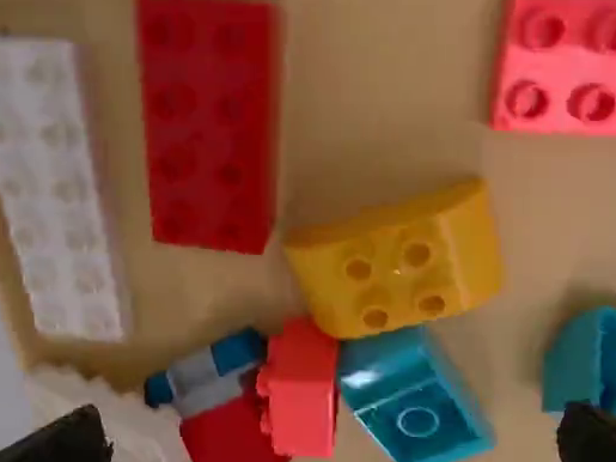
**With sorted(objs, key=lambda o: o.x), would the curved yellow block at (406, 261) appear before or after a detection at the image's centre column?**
After.

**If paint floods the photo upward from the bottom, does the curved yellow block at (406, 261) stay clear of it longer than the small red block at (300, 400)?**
Yes.

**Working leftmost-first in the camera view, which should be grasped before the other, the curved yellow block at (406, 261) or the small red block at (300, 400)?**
The small red block.

